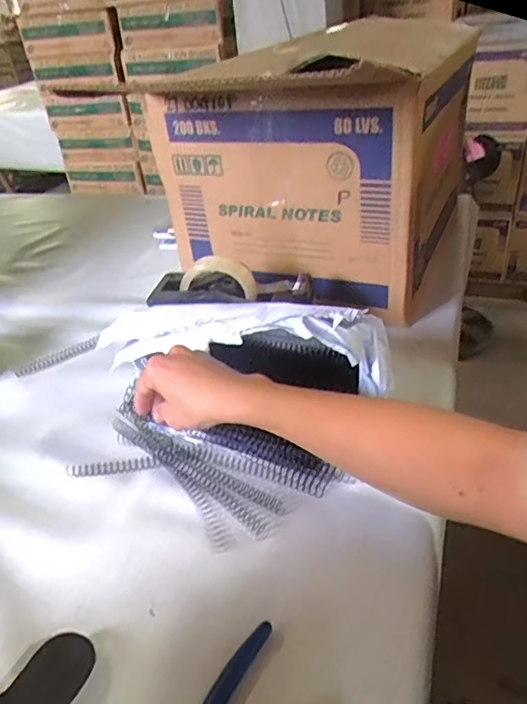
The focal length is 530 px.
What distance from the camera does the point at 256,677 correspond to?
358 millimetres

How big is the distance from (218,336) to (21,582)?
0.860 ft

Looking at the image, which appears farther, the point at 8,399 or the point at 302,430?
the point at 8,399

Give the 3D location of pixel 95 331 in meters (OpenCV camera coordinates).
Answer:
(-0.237, -0.029, 0.753)

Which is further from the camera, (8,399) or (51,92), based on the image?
(51,92)

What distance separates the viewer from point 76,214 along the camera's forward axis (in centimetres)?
139.3

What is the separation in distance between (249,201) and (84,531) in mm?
432

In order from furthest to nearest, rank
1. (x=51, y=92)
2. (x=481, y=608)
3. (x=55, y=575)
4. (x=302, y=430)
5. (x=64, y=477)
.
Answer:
1. (x=51, y=92)
2. (x=481, y=608)
3. (x=64, y=477)
4. (x=55, y=575)
5. (x=302, y=430)

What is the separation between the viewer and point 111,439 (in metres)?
0.559

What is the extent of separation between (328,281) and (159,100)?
0.297 meters

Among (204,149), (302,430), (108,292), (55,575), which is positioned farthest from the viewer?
(108,292)

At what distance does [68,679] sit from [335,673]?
0.603 feet

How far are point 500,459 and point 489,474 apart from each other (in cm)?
1.2

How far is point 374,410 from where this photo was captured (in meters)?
0.379

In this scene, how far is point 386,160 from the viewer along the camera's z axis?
57.2 cm

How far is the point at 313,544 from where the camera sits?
1.446ft

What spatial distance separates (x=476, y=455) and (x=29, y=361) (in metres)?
0.595

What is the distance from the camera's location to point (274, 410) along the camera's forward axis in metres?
0.401

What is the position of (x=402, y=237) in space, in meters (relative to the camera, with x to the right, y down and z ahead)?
(0.160, -0.131, 0.612)

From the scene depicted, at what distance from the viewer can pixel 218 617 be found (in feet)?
1.309

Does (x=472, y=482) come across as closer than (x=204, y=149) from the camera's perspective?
Yes

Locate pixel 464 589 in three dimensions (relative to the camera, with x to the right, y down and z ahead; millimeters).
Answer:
(442, 522, 1174)

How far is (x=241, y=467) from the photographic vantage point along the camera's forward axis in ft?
1.669
